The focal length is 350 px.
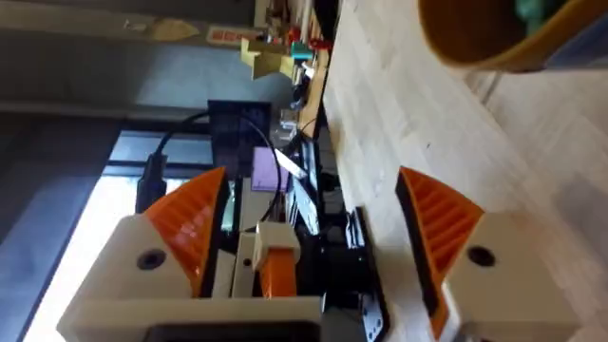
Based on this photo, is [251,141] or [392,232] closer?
[392,232]

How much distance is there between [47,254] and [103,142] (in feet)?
3.350

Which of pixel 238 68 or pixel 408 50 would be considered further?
pixel 238 68

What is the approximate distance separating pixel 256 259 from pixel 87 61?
297.5cm

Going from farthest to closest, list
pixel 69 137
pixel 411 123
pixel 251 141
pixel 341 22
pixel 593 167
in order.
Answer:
pixel 69 137, pixel 251 141, pixel 341 22, pixel 411 123, pixel 593 167

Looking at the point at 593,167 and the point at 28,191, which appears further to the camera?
the point at 28,191

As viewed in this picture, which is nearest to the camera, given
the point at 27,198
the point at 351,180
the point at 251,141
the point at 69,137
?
the point at 351,180

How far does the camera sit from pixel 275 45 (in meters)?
2.231

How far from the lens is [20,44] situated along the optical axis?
248.1cm

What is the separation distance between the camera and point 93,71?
106.38 inches

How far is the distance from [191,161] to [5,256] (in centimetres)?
132.3

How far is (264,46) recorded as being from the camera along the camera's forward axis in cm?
217.7

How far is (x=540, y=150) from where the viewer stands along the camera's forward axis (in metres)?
0.224

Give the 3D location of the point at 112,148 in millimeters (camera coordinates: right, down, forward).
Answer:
(-1637, -146, 2908)

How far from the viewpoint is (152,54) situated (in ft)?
8.696

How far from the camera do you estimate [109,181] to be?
2.792 metres

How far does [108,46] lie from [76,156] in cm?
92.8

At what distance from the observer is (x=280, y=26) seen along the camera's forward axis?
255.6 cm

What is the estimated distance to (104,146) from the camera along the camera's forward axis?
9.549ft

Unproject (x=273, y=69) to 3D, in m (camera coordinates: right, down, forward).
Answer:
(-0.224, -0.618, 2.228)

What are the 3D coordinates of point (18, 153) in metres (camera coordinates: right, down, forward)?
(-2.249, -0.099, 2.693)

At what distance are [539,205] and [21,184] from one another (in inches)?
126.85

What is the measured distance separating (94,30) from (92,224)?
1.417 meters
